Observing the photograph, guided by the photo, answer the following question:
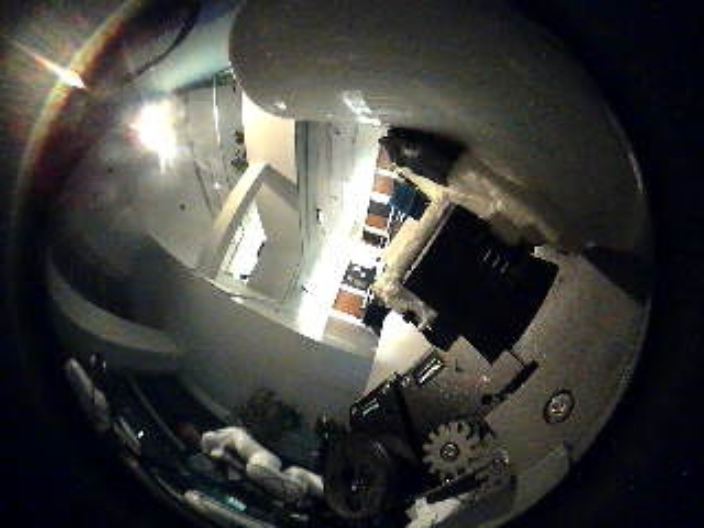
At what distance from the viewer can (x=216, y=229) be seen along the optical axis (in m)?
2.81

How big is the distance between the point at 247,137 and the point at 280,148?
1074 mm

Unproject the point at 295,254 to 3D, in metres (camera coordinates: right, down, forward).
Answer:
(-1.556, -0.173, 4.593)

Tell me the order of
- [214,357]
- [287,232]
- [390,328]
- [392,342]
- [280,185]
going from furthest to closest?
[287,232] > [280,185] > [214,357] > [390,328] > [392,342]

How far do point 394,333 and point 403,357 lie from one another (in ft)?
0.94

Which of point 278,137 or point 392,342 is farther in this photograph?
point 278,137

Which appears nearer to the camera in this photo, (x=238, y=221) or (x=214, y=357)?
(x=214, y=357)

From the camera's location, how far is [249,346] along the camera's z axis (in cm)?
198.1

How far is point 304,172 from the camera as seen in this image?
12.079ft

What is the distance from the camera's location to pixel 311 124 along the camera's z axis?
3.10 metres

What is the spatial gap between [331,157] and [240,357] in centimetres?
519.8

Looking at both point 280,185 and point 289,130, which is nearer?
point 289,130

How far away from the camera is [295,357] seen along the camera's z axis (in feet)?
6.41

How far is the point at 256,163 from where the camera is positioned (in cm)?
357.2

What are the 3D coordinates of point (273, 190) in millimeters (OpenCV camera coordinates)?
(-1920, -1746, 3753)

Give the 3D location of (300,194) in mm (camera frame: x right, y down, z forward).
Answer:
(-1248, -1618, 3864)

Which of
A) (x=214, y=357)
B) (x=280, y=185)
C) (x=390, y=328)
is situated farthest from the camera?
(x=280, y=185)

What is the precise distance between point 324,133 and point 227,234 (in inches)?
134.95

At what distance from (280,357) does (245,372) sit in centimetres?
63.2

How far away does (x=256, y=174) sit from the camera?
11.102ft

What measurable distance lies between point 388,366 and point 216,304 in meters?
2.78

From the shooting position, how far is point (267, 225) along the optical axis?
4.57 metres

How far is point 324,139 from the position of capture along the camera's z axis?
380.7 centimetres
